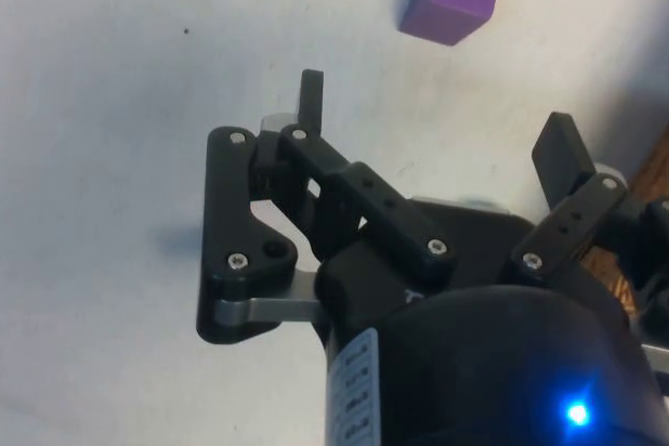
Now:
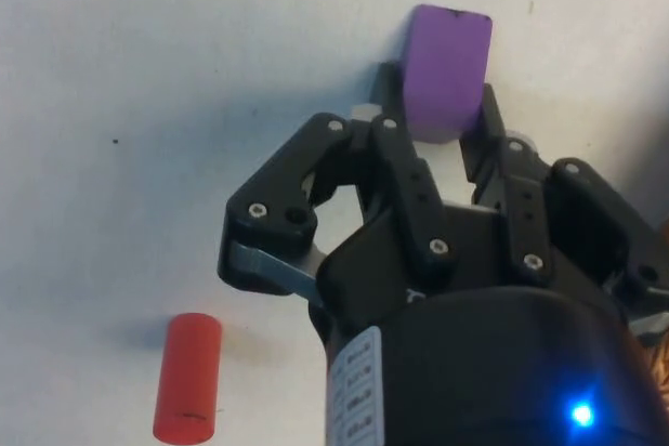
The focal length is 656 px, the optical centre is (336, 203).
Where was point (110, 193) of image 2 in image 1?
[175, 84]
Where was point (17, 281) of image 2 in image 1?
[82, 173]
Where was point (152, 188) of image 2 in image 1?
[211, 81]
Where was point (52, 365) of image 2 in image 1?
[100, 266]
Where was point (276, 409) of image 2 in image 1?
[298, 328]
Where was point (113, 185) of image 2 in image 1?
[178, 76]
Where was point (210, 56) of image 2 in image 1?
out of view
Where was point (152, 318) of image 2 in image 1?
[196, 220]
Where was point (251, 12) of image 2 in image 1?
out of view
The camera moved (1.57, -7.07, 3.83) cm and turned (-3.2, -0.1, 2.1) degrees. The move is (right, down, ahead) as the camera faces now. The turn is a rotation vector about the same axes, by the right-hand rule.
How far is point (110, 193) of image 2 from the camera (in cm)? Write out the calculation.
Same point in image 1: (175, 84)
Lens distortion: small
Without the rotation = (175, 84) rotated by (3.2, 0.1, -2.1) degrees = (169, 52)
Parallax in y = 52 - 193 = -141 px
Pixels from centre = 52 - 203 = -151 px
Depth = (focal length * move down - pixels from centre * move ahead) / parallax = (656 * (-7.07) - (-151) * 3.83) / (-141) = (-4637.92 - (-578.33)) / (-141) = -4059.59 / (-141) = 28.8 cm
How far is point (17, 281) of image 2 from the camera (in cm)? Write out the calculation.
Same point in image 1: (82, 173)
Lens distortion: small
Without the rotation = (82, 173) rotated by (3.2, 0.1, -2.1) degrees = (81, 146)
Parallax in y = 146 - 281 = -135 px
Pixels from centre = 146 - 203 = -57 px
Depth = (focal length * move down - pixels from centre * move ahead) / parallax = (656 * (-7.07) - (-57) * 3.83) / (-135) = (-4637.92 - (-218.31)) / (-135) = -4419.61 / (-135) = 32.7 cm
